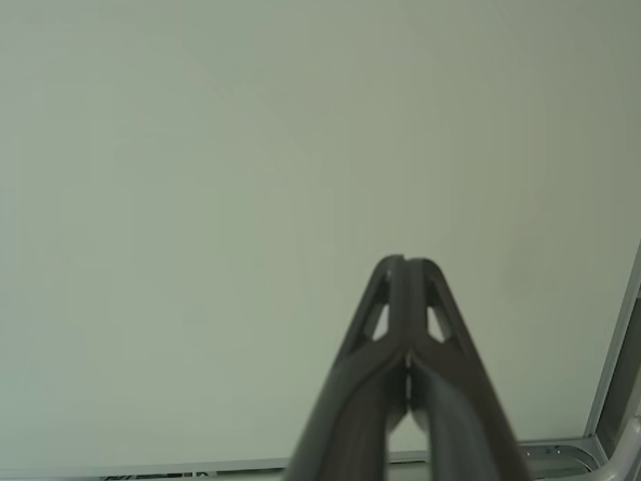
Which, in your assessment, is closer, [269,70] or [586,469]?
[269,70]

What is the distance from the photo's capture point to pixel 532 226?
26.87 inches

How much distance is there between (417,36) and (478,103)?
106 millimetres

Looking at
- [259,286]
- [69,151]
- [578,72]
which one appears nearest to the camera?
[578,72]

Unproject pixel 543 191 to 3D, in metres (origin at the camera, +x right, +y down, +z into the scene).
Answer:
(0.290, -0.062, 0.656)

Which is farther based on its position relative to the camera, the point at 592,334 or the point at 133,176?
the point at 592,334

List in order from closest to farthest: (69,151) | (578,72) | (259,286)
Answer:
(578,72)
(69,151)
(259,286)

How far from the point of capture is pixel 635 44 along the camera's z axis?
1.817 feet

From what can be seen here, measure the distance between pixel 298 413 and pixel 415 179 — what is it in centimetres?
44.7

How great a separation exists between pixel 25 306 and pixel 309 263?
399 mm

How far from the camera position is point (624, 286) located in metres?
0.72

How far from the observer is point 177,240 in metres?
0.72

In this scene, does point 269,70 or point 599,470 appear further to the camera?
point 599,470

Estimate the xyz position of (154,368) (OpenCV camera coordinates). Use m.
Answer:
(-0.246, 0.192, 0.832)

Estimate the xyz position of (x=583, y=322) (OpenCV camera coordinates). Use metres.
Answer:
(0.399, 0.127, 0.762)

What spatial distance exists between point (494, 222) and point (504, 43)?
0.23m

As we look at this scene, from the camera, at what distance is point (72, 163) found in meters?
0.67

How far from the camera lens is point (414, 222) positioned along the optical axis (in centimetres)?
69.0

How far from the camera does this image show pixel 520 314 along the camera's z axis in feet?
2.49

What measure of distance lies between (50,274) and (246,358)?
0.954 feet

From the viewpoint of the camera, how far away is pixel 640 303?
813 millimetres

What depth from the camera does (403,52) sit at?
581 mm

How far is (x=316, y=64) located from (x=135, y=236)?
0.32 metres
